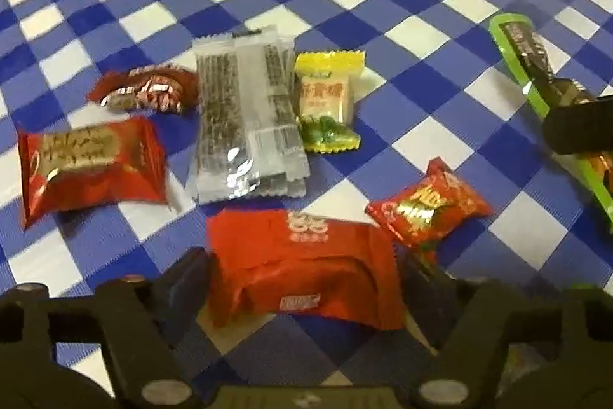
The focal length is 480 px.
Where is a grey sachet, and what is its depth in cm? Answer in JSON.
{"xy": [246, 114], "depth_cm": 18.8}
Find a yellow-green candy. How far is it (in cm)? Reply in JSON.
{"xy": [326, 98], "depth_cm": 20.3}
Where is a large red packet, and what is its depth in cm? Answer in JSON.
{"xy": [306, 270], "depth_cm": 14.4}
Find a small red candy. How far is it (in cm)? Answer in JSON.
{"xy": [430, 213], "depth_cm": 16.8}
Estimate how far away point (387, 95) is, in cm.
22.7
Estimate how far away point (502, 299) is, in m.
0.087
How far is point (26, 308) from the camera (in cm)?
7.7
